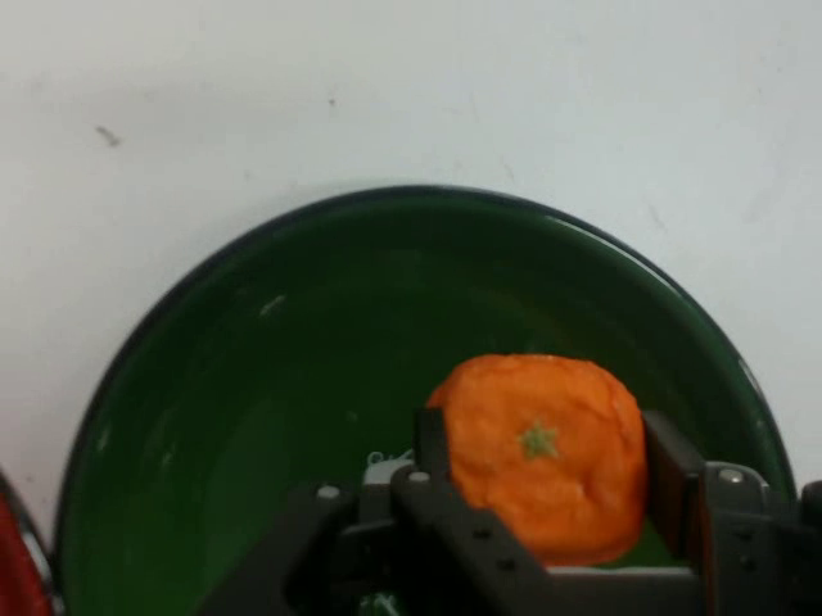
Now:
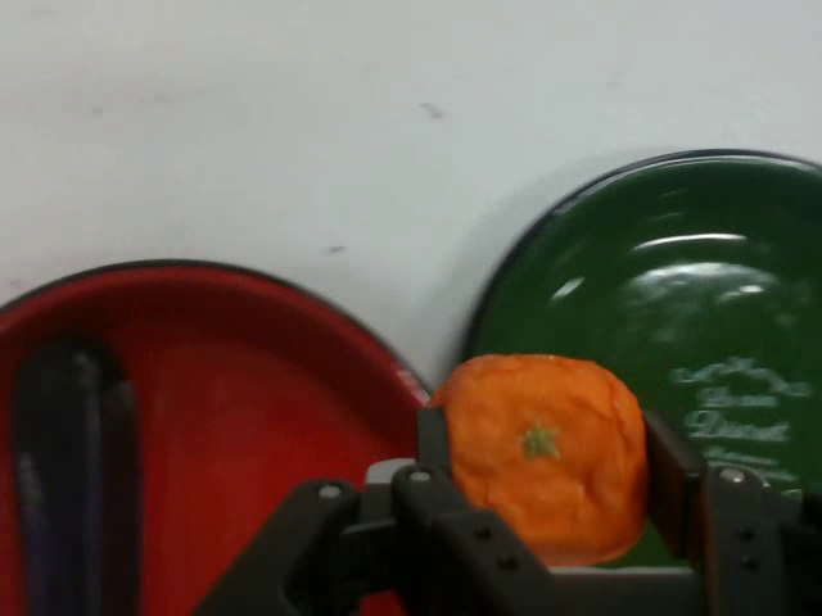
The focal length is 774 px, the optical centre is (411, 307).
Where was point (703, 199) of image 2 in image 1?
[414, 250]
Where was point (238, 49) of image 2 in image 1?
out of view
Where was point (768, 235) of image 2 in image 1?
[495, 292]
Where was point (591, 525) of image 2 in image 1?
moved
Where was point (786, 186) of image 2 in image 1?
[510, 234]
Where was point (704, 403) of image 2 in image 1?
hidden
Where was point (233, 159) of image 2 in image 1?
out of view
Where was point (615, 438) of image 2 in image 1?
moved
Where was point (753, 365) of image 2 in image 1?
hidden
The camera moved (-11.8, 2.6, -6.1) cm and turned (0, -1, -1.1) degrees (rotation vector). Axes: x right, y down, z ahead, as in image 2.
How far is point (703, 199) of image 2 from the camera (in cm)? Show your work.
Match in image 1: (414, 250)
Lens distortion: small
Without the rotation = (414, 250) rotated by (0, 1, 1.1) degrees = (429, 250)
Parallax in x = 429 − 703 = -274 px
Pixels from centre = 429 − 411 = 18 px
Depth = (focal length × move right − pixels from centre × move ahead) ÷ parallax = (774 × (-11.8) − 18 × (-6.1)) ÷ (-274) = (-9133.2 − (-109.8)) ÷ (-274) = -9023.4 ÷ (-274) = 32.9 cm
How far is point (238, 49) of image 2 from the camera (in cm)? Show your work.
Match in image 1: out of view, so can't triangulate
Depth by eye ≈ 36.4 cm
